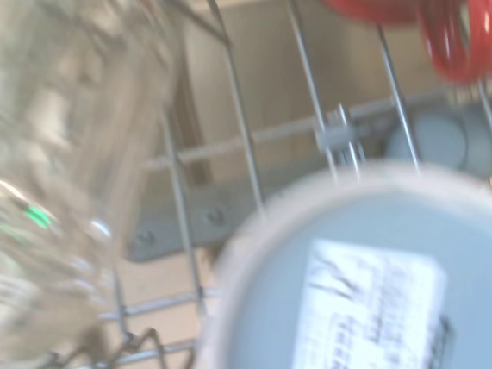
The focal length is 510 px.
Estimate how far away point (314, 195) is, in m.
0.109
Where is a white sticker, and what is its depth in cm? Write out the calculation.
Location: (367, 322)
Edge pixels: (299, 317), (442, 337)
Size in pixels = √((442 - 299)² + (337 - 317)²) = 144 px
Real size ≈ 3.0 cm
Depth = focal length × real size / size in pixels = 510 × 3.0 / 144 = 10.6 cm
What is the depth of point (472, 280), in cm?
11.0
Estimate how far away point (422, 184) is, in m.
0.109
